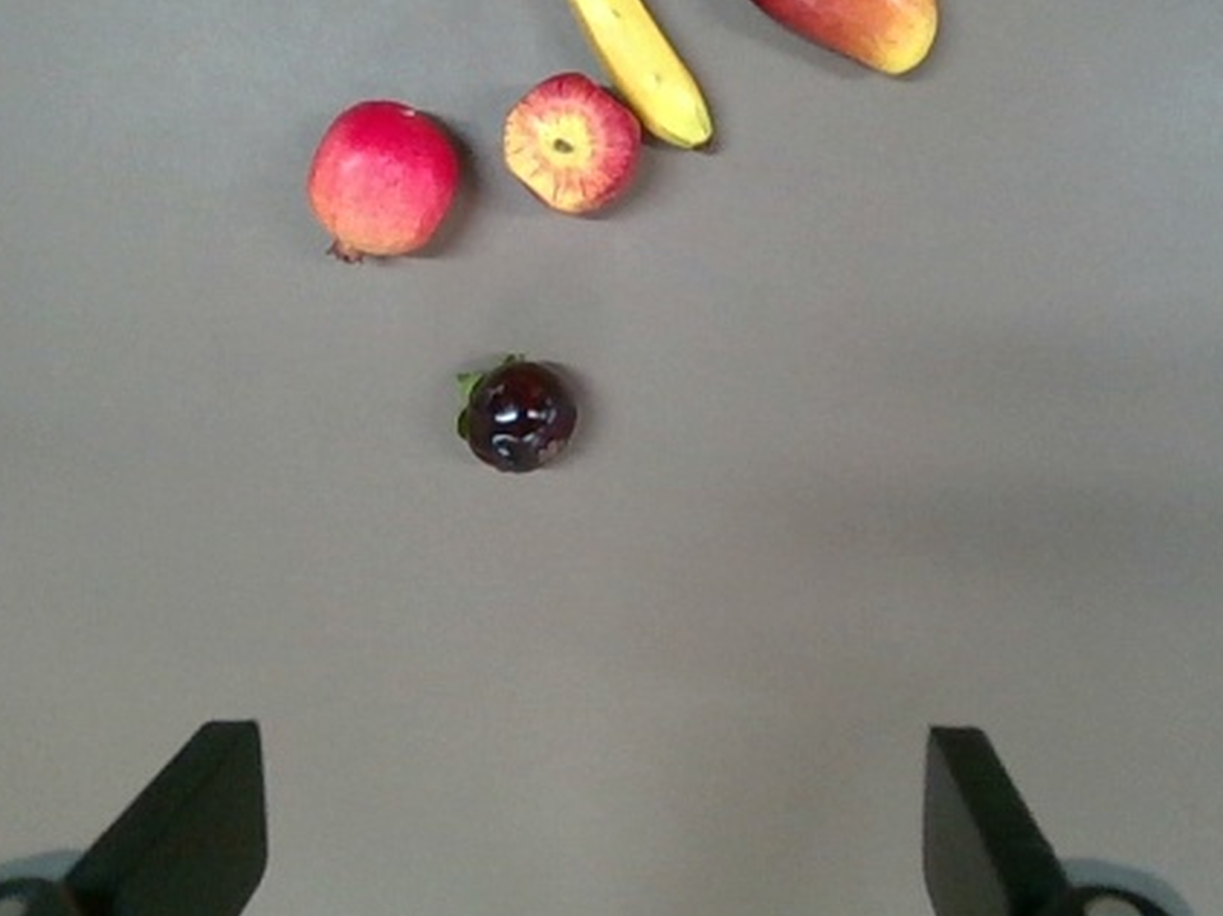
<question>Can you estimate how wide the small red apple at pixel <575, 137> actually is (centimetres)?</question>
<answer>The span of the small red apple at pixel <575, 137> from edge to edge is 6.7 centimetres.</answer>
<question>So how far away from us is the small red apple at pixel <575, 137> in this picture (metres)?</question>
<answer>The small red apple at pixel <575, 137> is at a depth of 0.554 metres.</answer>
